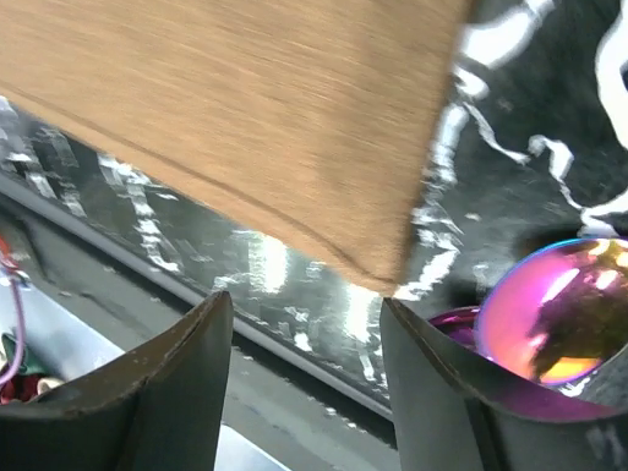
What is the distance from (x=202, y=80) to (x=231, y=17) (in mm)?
33

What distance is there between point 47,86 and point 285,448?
0.29 meters

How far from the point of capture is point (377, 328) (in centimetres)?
22.2

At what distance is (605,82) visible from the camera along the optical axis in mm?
117

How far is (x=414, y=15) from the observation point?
13.3 cm

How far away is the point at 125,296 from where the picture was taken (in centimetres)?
37.3

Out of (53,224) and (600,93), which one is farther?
(53,224)

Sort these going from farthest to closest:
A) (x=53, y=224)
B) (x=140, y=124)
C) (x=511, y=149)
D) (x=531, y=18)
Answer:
(x=53, y=224) → (x=140, y=124) → (x=511, y=149) → (x=531, y=18)

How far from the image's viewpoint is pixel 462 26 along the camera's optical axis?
0.421 feet

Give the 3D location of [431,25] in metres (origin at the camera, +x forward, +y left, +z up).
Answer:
(0.132, -0.032, 0.058)

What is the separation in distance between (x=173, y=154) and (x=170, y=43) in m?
0.06

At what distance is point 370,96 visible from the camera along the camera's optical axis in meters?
0.15

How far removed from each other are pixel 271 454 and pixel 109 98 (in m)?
0.29

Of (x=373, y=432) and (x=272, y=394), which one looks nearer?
(x=373, y=432)

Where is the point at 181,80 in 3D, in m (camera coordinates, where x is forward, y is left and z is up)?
(0.198, 0.055, 0.064)

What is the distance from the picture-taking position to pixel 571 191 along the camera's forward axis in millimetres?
137

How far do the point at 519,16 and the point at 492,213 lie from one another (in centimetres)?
5.9

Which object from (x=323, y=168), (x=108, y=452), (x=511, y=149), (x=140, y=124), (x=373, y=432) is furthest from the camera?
(x=373, y=432)

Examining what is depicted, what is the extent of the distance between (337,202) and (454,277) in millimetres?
53

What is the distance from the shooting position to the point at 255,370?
316mm

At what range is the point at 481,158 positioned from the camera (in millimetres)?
146

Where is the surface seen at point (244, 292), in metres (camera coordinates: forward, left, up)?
(0.270, 0.039, -0.033)

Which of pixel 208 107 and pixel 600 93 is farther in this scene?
pixel 208 107
